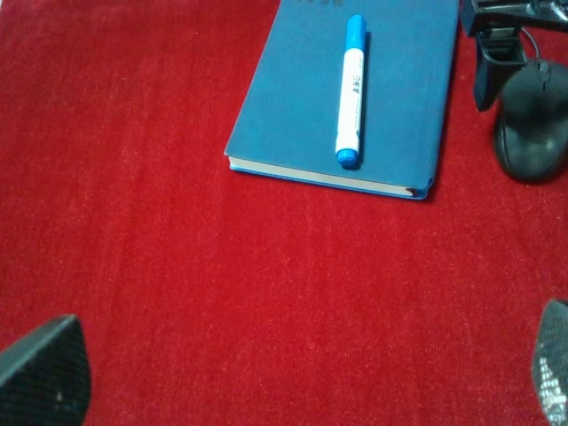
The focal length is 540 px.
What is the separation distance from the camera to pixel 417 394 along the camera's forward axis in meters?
0.326

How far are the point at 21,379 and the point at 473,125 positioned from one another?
0.396m

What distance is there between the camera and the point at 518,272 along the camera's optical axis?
359mm

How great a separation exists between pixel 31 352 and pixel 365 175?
0.318m

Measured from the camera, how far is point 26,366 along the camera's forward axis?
0.091 meters

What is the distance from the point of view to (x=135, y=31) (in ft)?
1.693

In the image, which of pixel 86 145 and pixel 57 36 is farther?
pixel 57 36

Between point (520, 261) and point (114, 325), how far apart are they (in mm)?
275

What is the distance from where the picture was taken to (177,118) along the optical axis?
1.496 feet

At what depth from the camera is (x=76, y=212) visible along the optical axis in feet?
1.365

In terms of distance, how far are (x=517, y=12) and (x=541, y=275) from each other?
0.166 meters

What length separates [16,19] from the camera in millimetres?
540

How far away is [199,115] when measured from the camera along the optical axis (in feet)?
1.493

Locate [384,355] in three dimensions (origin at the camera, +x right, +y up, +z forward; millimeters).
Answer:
(63, -91, 339)

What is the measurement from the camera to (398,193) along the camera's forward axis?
1.279ft

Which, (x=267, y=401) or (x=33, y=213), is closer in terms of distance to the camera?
(x=267, y=401)

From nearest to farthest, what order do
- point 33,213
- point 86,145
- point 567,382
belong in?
point 567,382, point 33,213, point 86,145

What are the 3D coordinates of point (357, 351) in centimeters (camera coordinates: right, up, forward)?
(4.6, -8.9, 34.2)

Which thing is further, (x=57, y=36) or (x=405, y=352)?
(x=57, y=36)

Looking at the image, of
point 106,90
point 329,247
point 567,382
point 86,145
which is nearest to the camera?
point 567,382

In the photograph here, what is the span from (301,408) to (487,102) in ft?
0.757

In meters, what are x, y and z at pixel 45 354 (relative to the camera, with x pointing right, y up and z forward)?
(-0.042, -0.025, 0.096)

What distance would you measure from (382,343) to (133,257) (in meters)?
0.184
